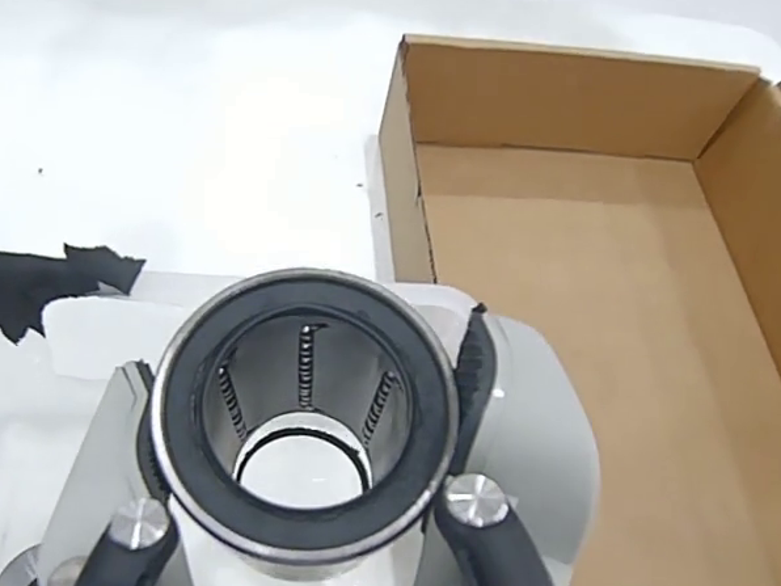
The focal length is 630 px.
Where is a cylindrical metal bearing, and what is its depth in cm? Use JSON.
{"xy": [237, 348], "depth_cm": 11.3}
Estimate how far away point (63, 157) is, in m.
0.349
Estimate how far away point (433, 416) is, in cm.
10.4
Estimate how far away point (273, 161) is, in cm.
36.2
